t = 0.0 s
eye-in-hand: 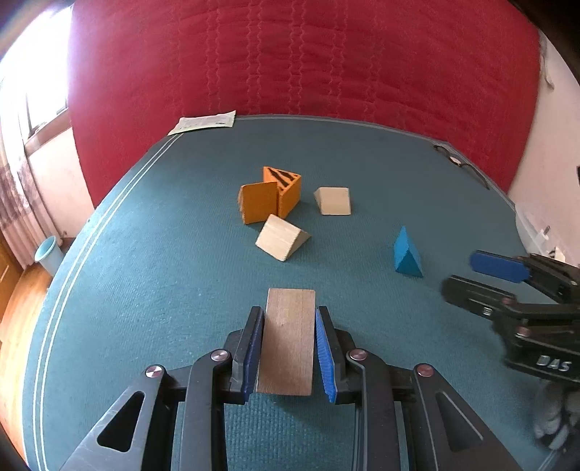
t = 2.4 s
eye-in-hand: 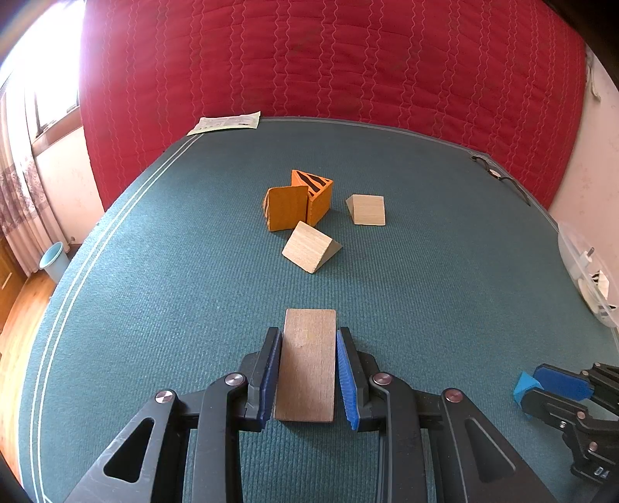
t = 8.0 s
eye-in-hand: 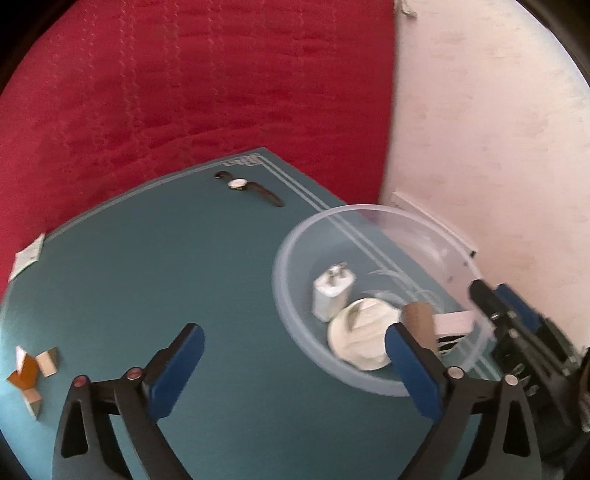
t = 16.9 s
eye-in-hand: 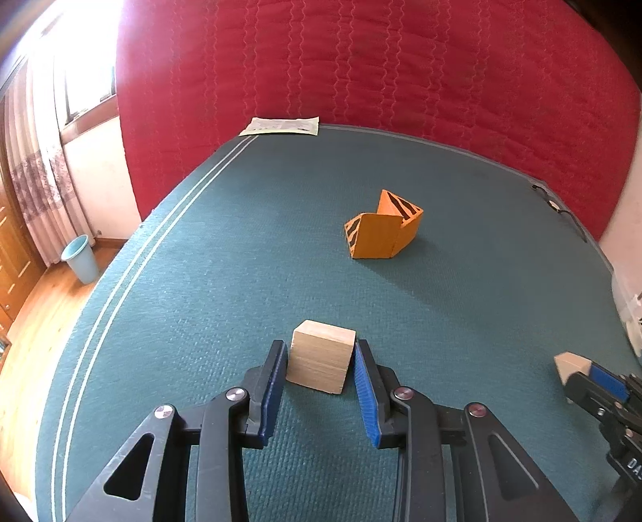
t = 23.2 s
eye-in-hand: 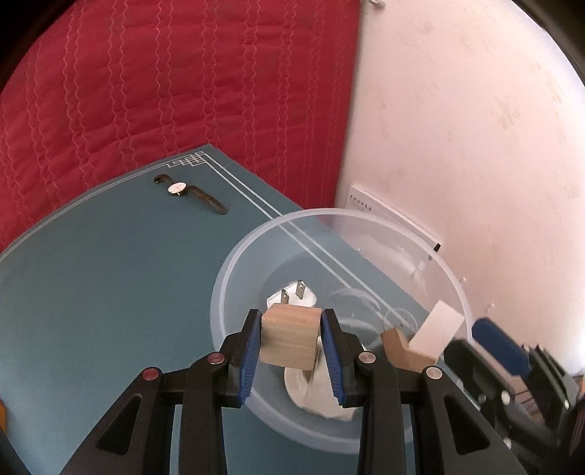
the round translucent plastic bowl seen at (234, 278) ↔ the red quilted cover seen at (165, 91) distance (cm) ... 42.8
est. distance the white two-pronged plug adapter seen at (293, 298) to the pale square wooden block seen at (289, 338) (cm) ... 4.1
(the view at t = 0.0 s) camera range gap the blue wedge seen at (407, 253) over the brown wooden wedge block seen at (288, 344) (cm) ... 4.5
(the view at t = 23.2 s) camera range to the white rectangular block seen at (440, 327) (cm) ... 14.8
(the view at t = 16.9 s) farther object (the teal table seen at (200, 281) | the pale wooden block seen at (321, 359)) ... teal table
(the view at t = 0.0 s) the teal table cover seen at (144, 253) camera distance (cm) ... 16.7
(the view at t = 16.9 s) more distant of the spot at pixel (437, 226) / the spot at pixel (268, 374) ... spot at pixel (437, 226)
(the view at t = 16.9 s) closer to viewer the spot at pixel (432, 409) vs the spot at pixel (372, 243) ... spot at pixel (432, 409)
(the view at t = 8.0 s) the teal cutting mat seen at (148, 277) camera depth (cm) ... 23.2
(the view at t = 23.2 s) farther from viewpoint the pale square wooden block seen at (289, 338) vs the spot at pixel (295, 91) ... spot at pixel (295, 91)
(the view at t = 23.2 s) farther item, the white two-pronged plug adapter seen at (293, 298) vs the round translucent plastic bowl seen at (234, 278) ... round translucent plastic bowl
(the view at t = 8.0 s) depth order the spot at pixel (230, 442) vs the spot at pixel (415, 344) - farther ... spot at pixel (230, 442)
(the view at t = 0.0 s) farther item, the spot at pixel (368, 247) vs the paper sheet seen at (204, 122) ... paper sheet seen at (204, 122)
